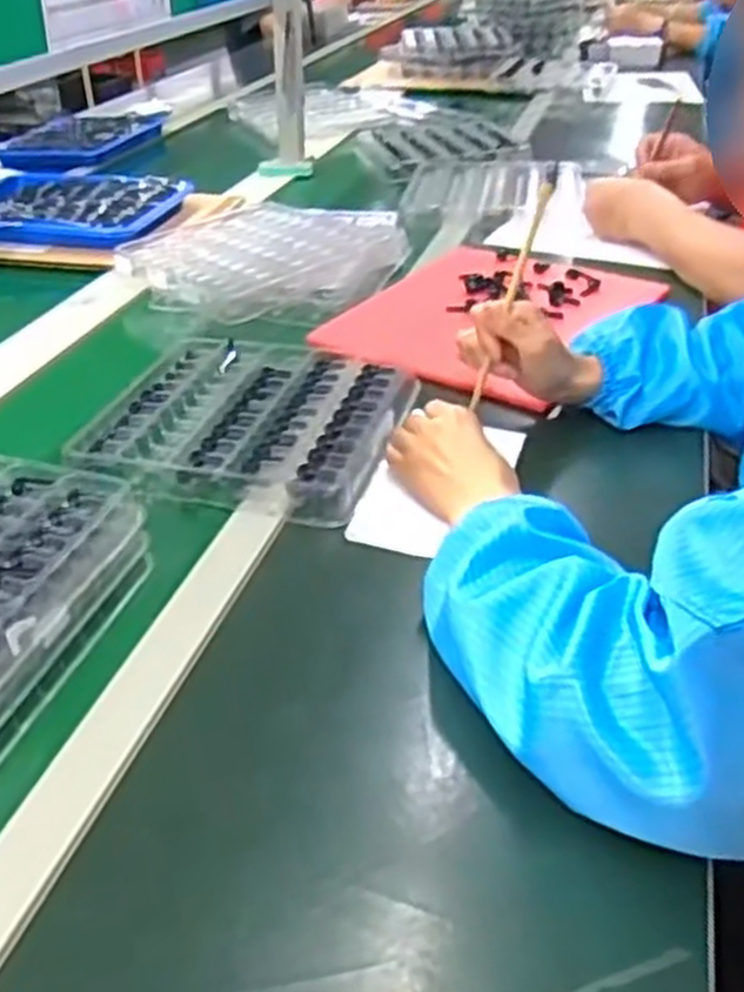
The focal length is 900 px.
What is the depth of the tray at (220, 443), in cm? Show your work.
Opposite edges: (65, 459), (415, 382)
True size ≈ 32.7 cm
Size in the image = √((415 − 65)² + (459 − 382)²) = 358 px
Distance = focal length × true size ÷ size in the image = 900 × 32.7 ÷ 358 = 82.2 cm
